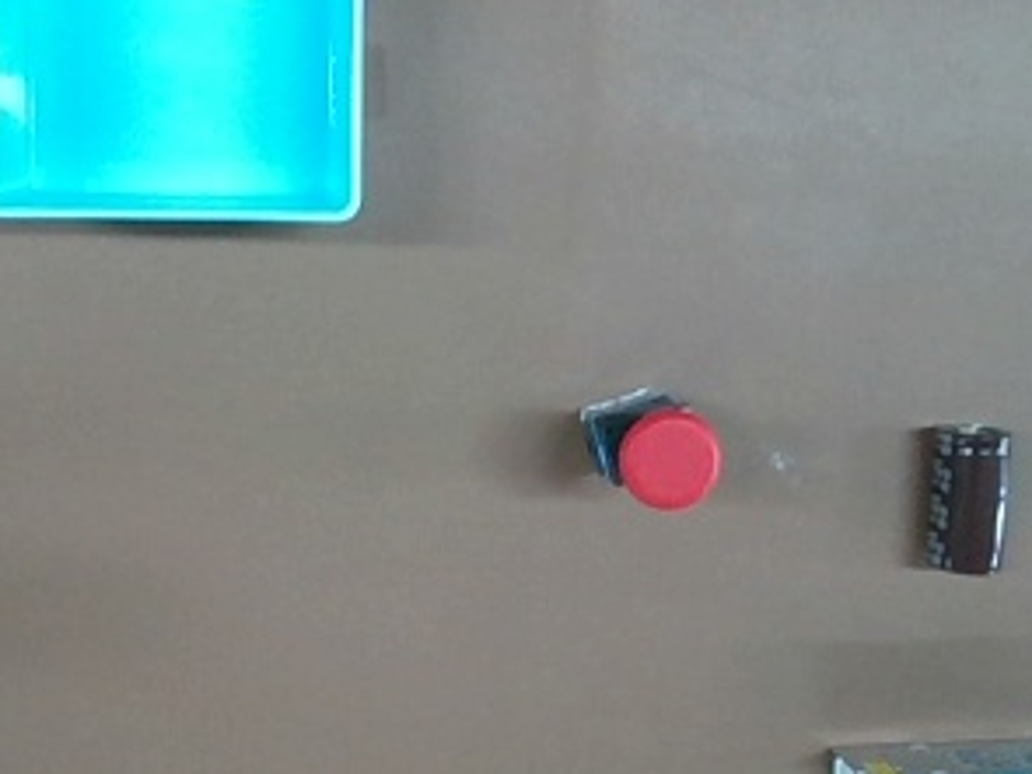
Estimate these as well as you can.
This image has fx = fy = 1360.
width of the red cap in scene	4 centimeters
